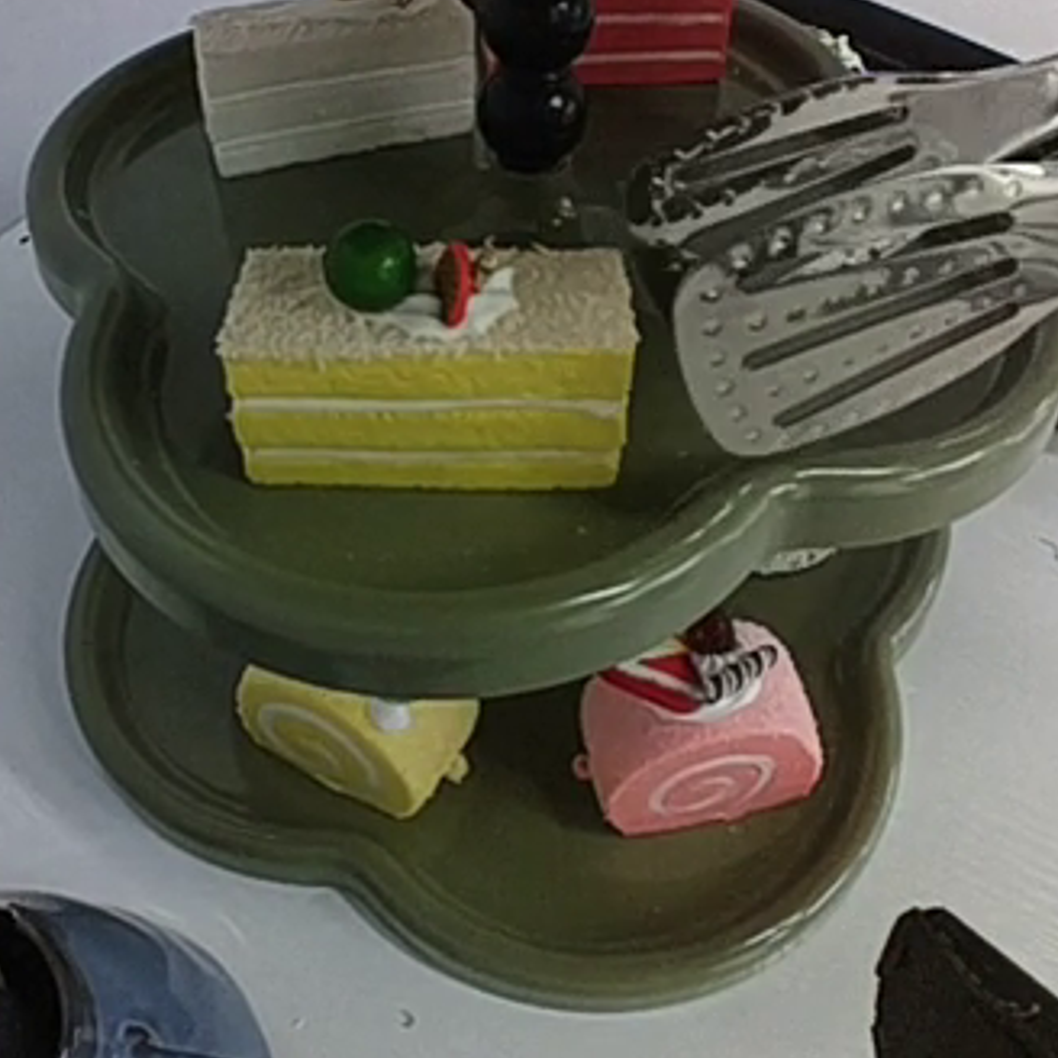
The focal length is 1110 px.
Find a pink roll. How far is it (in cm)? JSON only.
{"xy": [698, 740], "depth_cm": 24.5}
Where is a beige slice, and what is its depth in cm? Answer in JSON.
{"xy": [333, 72], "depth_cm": 26.1}
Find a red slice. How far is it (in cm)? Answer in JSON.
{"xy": [656, 11], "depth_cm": 27.3}
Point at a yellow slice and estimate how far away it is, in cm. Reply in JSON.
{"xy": [404, 440], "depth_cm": 18.2}
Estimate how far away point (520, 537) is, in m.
0.18
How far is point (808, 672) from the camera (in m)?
0.30
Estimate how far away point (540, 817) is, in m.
0.28
